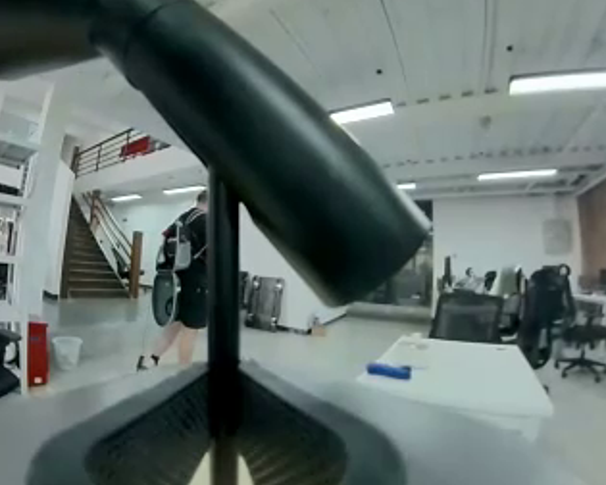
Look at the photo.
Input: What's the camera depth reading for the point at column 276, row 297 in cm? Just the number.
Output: 461
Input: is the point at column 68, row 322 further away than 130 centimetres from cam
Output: yep
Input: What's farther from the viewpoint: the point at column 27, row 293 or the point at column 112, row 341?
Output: point at column 112, row 341
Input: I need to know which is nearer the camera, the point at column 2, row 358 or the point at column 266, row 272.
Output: point at column 2, row 358
